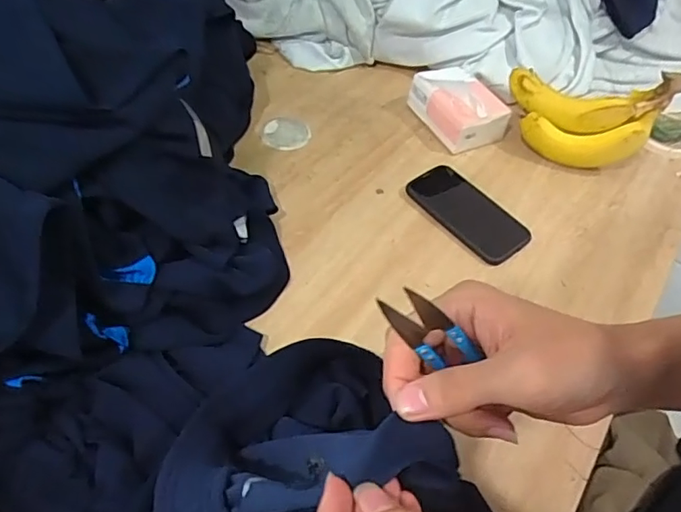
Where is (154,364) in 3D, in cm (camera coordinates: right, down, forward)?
(-15.9, 9.3, 45.5)

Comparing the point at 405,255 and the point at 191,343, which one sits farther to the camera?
the point at 405,255

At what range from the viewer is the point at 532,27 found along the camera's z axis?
792 millimetres

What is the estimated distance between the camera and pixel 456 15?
77.7 centimetres

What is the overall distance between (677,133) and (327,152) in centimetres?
52.2

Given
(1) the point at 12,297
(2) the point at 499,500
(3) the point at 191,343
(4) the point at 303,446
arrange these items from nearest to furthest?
1. (4) the point at 303,446
2. (1) the point at 12,297
3. (2) the point at 499,500
4. (3) the point at 191,343

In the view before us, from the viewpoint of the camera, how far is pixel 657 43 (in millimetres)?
901

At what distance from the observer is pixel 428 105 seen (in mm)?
726

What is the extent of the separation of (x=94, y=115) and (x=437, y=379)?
318mm

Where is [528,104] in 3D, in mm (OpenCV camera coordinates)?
(259, -208, 723)

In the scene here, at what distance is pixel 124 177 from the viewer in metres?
0.434

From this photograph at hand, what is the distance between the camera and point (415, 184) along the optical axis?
2.214 ft

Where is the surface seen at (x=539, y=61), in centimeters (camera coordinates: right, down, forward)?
(30.2, -29.5, 79.5)

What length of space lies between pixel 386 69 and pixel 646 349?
664 mm

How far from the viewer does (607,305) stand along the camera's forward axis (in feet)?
1.895

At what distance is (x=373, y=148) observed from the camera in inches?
28.19

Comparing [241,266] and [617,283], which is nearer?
[241,266]

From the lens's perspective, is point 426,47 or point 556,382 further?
point 426,47

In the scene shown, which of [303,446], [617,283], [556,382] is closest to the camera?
[556,382]

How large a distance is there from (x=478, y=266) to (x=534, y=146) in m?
0.241

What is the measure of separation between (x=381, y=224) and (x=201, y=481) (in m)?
0.394

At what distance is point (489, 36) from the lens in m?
0.790

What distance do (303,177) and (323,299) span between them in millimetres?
189
